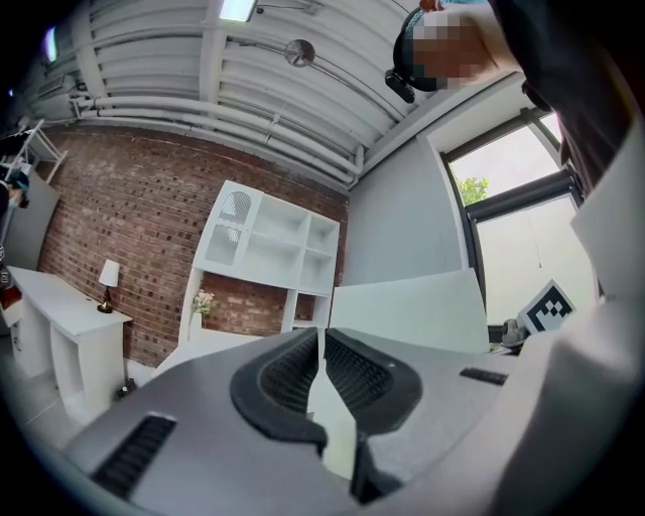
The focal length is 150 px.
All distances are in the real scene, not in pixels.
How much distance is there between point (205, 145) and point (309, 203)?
136.2cm

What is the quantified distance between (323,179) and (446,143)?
1465 millimetres

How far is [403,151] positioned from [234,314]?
2.287 metres

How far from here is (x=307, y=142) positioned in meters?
1.233

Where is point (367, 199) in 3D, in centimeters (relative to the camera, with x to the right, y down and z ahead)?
(53.1, -68.3, 170.7)

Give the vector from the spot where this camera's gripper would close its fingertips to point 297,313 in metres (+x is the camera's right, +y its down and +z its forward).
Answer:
(-0.231, 0.464, 1.193)

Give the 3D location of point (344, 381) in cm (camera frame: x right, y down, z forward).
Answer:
(1.4, 8.1, 8.1)

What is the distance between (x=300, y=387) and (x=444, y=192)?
1287 mm

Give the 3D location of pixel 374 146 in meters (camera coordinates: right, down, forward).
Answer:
(0.623, -1.325, 1.548)

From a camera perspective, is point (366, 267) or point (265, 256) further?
point (366, 267)

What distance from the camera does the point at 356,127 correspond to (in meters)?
1.391

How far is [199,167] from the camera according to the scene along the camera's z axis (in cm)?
112.3

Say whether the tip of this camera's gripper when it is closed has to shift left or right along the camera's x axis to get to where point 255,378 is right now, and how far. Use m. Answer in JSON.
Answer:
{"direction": "left", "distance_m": 0.035}

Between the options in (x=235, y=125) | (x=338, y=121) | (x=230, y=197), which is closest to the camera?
(x=230, y=197)

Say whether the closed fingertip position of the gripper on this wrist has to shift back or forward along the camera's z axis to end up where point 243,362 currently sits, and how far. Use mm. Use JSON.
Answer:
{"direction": "back", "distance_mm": 50}

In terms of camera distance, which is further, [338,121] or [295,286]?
[338,121]

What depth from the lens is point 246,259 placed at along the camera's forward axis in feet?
3.780

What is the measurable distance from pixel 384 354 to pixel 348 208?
206.5 centimetres

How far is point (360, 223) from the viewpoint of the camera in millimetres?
1716

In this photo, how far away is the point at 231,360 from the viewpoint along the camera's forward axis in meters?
0.060

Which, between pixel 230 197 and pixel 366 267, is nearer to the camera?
pixel 230 197

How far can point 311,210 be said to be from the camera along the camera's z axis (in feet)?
5.496

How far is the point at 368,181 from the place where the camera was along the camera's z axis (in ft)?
5.815

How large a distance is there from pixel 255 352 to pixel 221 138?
6.694 feet

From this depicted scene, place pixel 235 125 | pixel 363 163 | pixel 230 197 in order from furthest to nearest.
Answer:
1. pixel 363 163
2. pixel 235 125
3. pixel 230 197

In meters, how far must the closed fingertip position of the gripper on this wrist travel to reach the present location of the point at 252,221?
1.056

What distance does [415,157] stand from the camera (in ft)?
3.928
